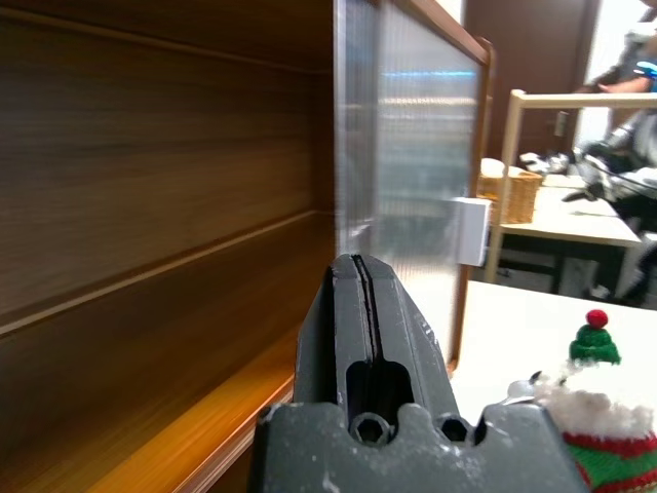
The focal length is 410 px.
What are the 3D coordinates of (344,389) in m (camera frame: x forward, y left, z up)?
(0.065, -0.002, -0.023)

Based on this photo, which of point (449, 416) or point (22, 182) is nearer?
point (449, 416)

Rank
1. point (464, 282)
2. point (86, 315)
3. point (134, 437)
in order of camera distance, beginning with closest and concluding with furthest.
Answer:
point (134, 437) < point (86, 315) < point (464, 282)

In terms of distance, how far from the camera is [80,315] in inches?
11.64

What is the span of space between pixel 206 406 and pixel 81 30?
0.24 m

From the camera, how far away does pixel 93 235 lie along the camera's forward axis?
305mm

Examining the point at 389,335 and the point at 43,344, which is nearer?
the point at 389,335

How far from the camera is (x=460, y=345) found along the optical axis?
465 millimetres

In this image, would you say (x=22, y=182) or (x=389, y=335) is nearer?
(x=389, y=335)

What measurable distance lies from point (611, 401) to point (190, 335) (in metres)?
0.29

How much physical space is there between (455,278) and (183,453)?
11.64 inches

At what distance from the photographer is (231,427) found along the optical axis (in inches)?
8.27

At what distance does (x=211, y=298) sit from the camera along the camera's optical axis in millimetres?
343

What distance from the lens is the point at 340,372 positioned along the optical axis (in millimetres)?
67

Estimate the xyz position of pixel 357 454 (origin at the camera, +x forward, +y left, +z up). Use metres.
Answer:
(0.054, -0.004, -0.028)

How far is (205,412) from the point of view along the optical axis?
0.22m

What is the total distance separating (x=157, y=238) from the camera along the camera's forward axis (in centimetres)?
34.6

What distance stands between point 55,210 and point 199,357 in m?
0.14

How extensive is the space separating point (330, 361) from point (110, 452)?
19.0 cm

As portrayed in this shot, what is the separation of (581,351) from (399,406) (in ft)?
0.92

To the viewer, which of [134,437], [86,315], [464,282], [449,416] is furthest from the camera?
[464,282]

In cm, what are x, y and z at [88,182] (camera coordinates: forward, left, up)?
(27.9, 16.8, 4.6)

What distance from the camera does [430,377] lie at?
0.225 ft
